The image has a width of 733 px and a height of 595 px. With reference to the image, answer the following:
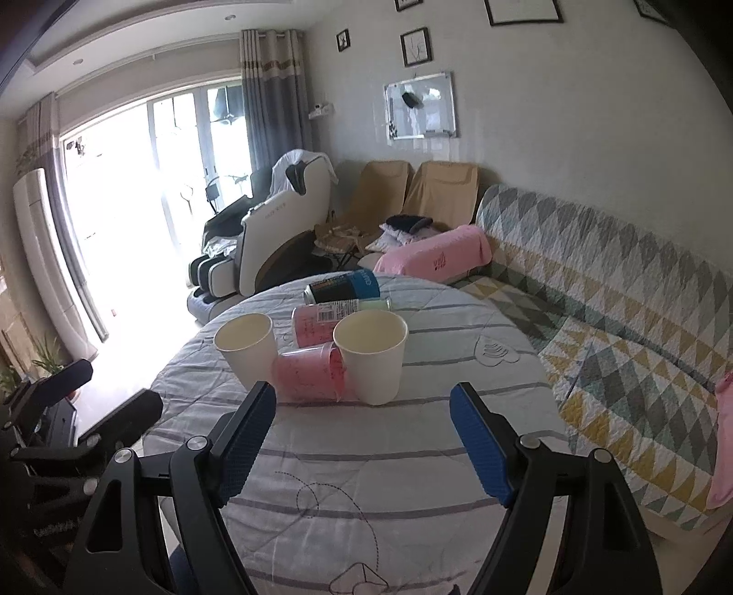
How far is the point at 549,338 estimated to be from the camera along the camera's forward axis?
830 millimetres

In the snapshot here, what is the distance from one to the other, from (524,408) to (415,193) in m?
1.643

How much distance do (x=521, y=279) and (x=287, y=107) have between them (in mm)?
2506

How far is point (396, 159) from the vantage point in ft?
5.849

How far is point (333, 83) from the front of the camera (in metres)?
1.860

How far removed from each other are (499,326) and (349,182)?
2.257 meters

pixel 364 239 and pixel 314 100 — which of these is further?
pixel 314 100

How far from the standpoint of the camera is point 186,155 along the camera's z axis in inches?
76.76

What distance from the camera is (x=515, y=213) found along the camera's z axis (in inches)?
42.83

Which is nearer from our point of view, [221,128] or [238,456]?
[238,456]

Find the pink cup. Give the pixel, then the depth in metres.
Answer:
(311,373), 0.276 metres

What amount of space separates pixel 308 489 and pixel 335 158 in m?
2.642

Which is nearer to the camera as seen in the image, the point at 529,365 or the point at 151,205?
the point at 529,365

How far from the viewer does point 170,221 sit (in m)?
2.115

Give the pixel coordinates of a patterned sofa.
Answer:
[618,298]

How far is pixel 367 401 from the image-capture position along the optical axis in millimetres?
290

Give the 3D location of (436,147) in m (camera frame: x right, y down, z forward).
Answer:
(0.457, -1.017, 1.469)

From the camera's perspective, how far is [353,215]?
2.085 m

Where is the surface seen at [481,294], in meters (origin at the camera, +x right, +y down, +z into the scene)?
(0.501, -0.079, 1.109)
